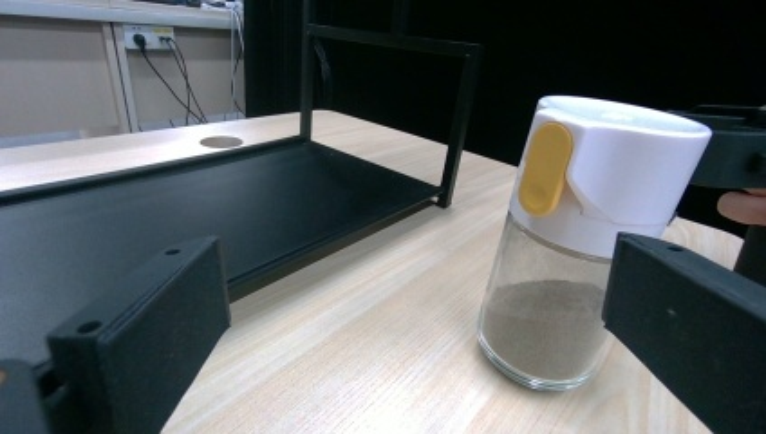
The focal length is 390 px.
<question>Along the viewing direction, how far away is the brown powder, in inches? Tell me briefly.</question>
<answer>Relative to the camera, the brown powder sits at a depth of 5.7 inches.</answer>
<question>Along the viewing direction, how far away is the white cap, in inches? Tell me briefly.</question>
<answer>Relative to the camera, the white cap sits at a depth of 4.2 inches.</answer>
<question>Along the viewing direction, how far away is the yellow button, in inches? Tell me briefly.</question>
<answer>Relative to the camera, the yellow button sits at a depth of 4.4 inches.</answer>
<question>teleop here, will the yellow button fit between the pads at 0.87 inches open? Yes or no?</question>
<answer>yes</answer>
